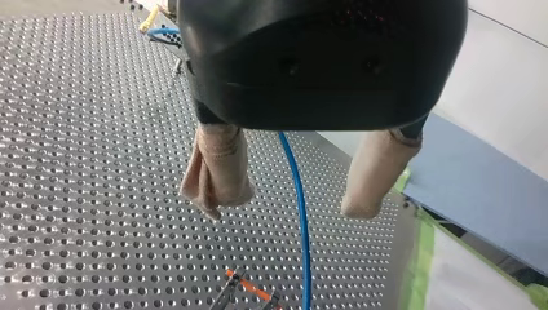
Q1. Please tell me the depth of pixel (114,141) as seen from the camera. (Unit: centimeters)
A1. 54.1

Q2. Range to pixel (511,144) in centimeters?
A2. 127.2

Q3. Please tell me the depth of pixel (526,217) as seen from the camera. (Unit: centimeters)
A3. 96.6

Q4. How far away does pixel (260,274) sit from the point where this was shot in centimeters?
A4. 49.2

